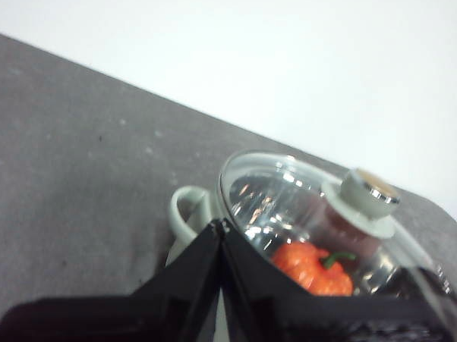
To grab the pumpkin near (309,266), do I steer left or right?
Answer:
To reach the pumpkin near (309,266), the hand has to go right.
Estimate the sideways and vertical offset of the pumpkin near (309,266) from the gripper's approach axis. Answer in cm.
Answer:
The sideways and vertical offset from the gripper's axis to the pumpkin near (309,266) is 8.1 centimeters right and 13.1 centimeters down.
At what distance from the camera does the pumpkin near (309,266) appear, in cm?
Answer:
The photo places the pumpkin near (309,266) at a depth of 31.7 centimeters.
